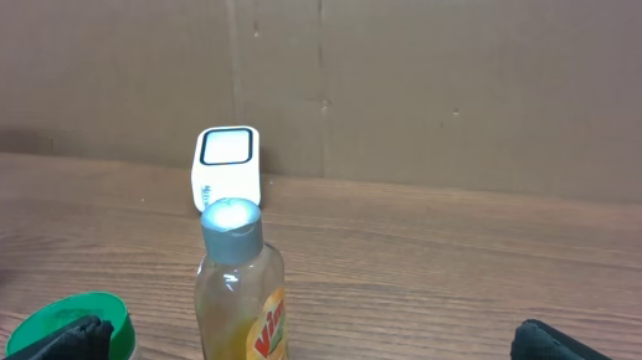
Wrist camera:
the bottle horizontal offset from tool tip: left by 4cm
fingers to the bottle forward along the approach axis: 10cm
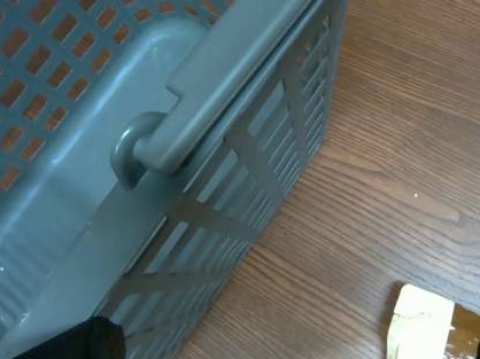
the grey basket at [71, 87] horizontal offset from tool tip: left by 22cm
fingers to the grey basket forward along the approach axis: 31cm
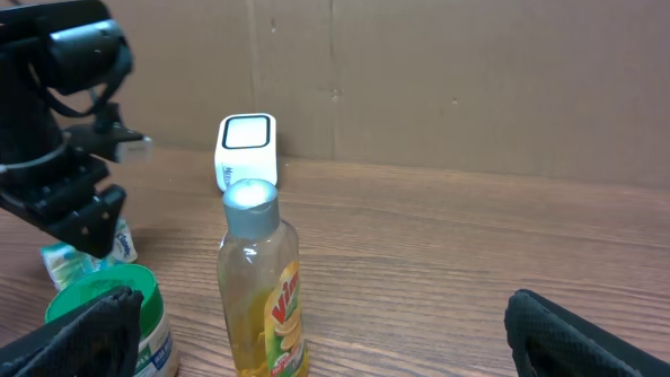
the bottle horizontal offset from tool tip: left by 4cm
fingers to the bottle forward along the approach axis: 10cm
